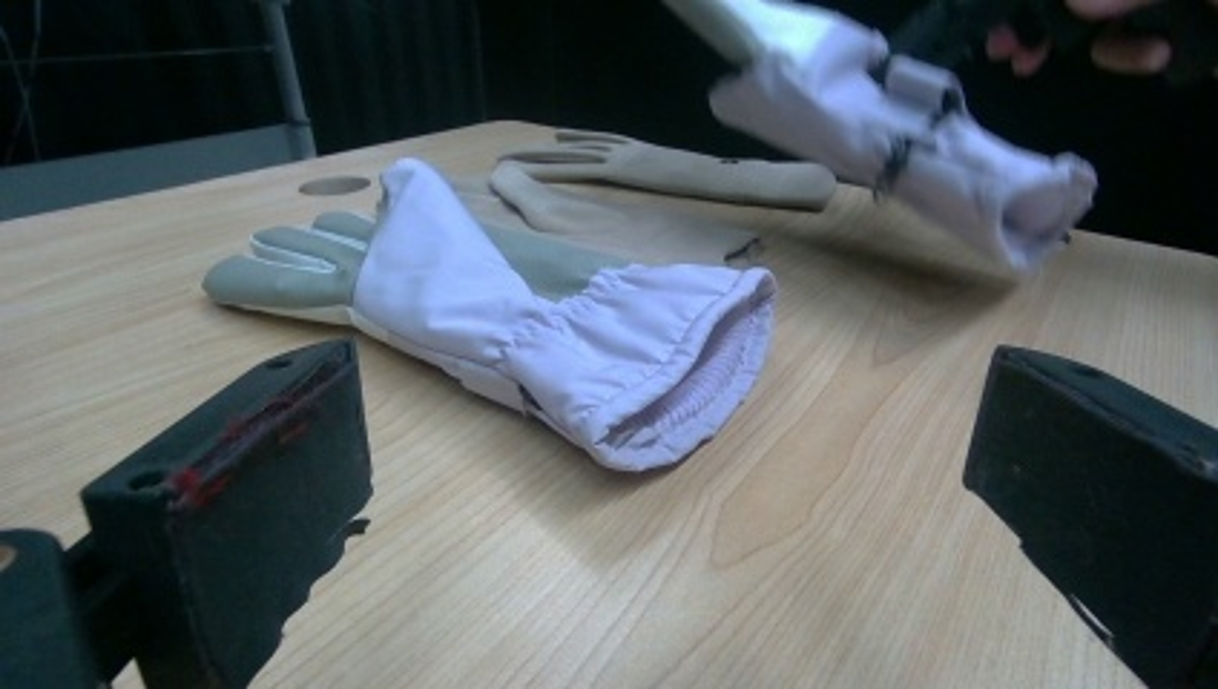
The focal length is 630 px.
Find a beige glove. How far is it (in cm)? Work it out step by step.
Position in the image: (593, 156)
Endpoints: (519, 150), (833, 188)
Span in the image = √((833 - 519)² + (188 - 150)²) = 316 px
Real span ≈ 23.1 cm
Depth = focal length × real span / span in the image = 630 × 23.1 / 316 = 46.1 cm
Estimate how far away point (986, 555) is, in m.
0.167
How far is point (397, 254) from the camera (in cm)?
24.3
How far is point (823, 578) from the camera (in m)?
0.160
